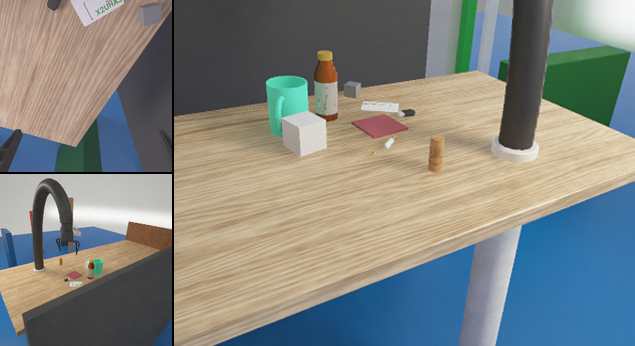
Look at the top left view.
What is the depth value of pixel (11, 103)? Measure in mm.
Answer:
420 mm
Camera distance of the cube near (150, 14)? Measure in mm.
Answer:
276 mm
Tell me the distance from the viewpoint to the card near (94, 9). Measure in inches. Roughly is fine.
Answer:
12 in
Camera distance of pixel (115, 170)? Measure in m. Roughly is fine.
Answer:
2.13 m
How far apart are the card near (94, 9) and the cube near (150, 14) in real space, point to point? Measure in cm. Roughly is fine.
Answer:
10 cm
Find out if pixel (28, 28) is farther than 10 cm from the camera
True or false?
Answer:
True
